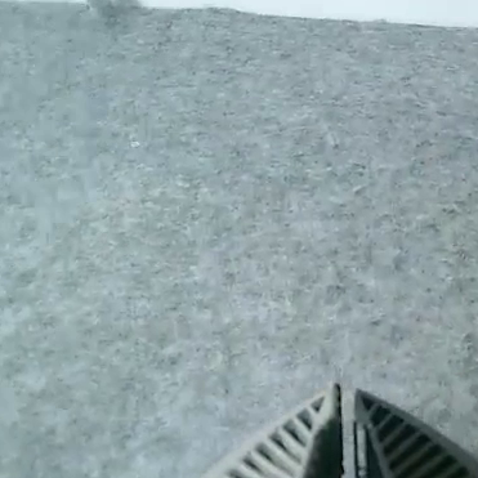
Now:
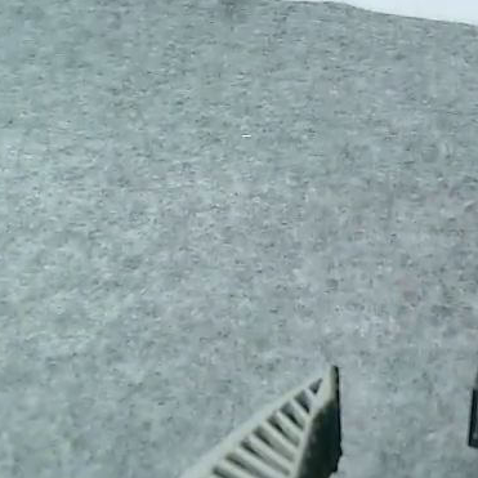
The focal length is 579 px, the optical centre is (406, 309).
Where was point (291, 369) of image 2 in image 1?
[193, 360]
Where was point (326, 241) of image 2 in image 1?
[221, 237]
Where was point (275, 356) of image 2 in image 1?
[176, 350]
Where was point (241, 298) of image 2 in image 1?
[139, 299]
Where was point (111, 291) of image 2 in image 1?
[6, 307]
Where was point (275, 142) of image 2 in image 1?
[164, 147]
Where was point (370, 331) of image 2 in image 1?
[269, 316]
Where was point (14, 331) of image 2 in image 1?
out of view
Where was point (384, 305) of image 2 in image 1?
[281, 291]
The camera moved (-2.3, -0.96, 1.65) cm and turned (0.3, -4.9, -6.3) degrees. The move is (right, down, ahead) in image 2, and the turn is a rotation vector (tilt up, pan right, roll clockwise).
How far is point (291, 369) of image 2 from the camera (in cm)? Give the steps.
In image 1: (193, 360)
Lens distortion: small
Corrected for the turn = (193, 360) rotated by (-0.3, 4.9, 6.3) degrees = (243, 341)
Disparity in x = 243 − 291 = -48 px
Pixels from centre = 243 − 406 = -163 px
Depth = (focal length × move right − pixels from centre × move ahead) ÷ disparity = (579 × (-2.3) − (-163) × 1.65) ÷ (-48) = (-1331.7 − (-268.95)) ÷ (-48) = -1062.75 ÷ (-48) = 22.1 cm
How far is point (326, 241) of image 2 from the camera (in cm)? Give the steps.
In image 1: (221, 237)
Lens distortion: small
Corrected for the turn = (221, 237) rotated by (-0.3, 4.9, 6.3) degrees = (283, 225)
Disparity in x = 283 − 326 = -43 px
Pixels from centre = 283 − 406 = -123 px
Depth = (focal length × move right − pixels from centre × move ahead) ÷ disparity = (579 × (-2.3) − (-123) × 1.65) ÷ (-43) = (-1331.7 − (-202.95)) ÷ (-43) = -1128.75 ÷ (-43) = 26.2 cm
